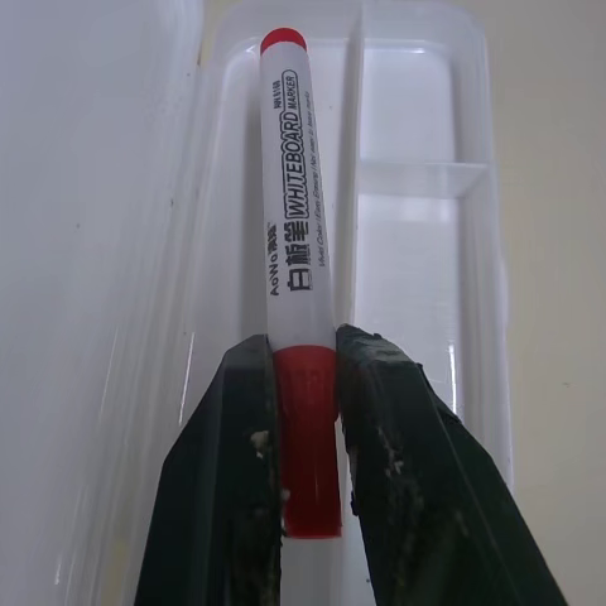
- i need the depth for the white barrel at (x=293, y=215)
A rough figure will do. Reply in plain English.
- Around 106 mm.
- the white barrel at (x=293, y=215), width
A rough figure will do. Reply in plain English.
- It's about 13 mm across.
